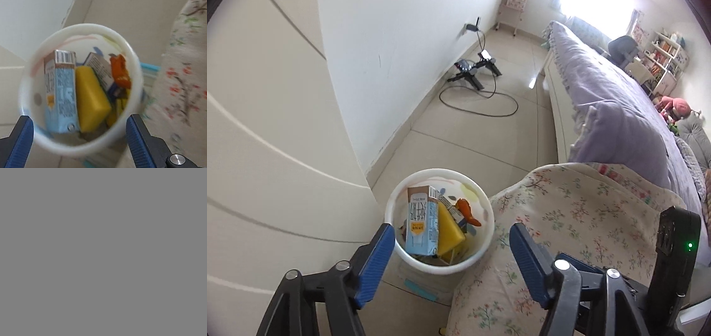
Camera-to-boxy milk carton at (62, 99) range (centimetres)?
Answer:
29.4 centimeters
How far is the surface at (24, 90) from where the picture was taken (centimetres)?
Answer:
31.6 centimeters
Find the real distance, not the image one, between the boxy milk carton at (62, 99) and the surface at (12, 141). (Unit: centimetres)
Answer:
21.6 centimeters
In three-dimensional space, how far apart are the surface at (13, 166) and the surface at (7, 104) (centimetres)?
Answer:
36.7 centimeters
Please estimate how far the surface at (29, 15) lies from the surface at (12, 108). (Unit: centimetres)
Answer:
30.5 centimeters
What depth would a depth sensor at the camera report for the surface at (7, 104) (centimetres)?
Answer:
38.4 centimeters
